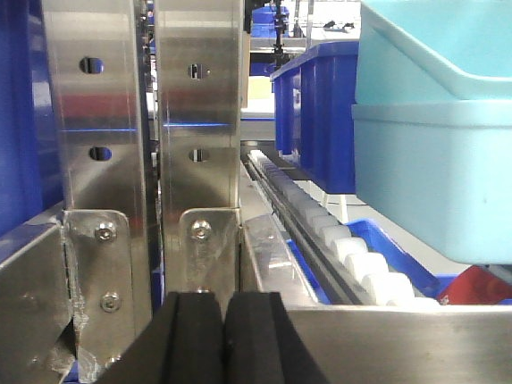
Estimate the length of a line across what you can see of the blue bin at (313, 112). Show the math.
Actual size ≈ 17.3 cm
Opposite edges: (312, 179), (314, 46)
Apparent size = √((314 − 312)² + (179 − 46)²) = 133 px
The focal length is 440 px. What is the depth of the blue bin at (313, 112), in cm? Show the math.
Depth = focal length × actual size / apparent size = 440 × 17.3 / 133 = 57.2 cm
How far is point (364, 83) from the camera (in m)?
0.432
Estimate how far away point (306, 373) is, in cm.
8.0
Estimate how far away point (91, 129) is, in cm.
23.4
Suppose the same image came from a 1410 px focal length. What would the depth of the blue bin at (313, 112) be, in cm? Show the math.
Depth = focal length × actual size / apparent size = 1410 × 17.3 / 133 = 183.4 cm
